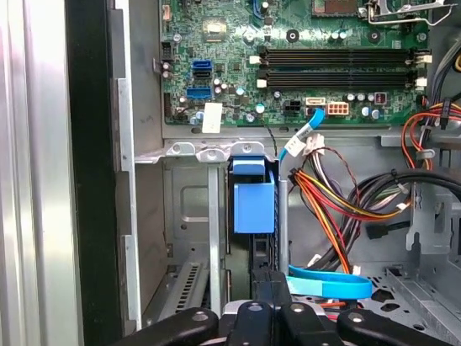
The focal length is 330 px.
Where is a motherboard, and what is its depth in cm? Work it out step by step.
Position in the image: (268, 35)
Opposite edges: (161, 38), (427, 38)
Span in the image = 427 − 161 = 266 px
True span ≈ 24.5 cm
Depth = focal length × true span / span in the image = 330 × 24.5 / 266 = 30.4 cm
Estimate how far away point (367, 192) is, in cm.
28.1
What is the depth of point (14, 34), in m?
0.32
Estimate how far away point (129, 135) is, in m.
0.16
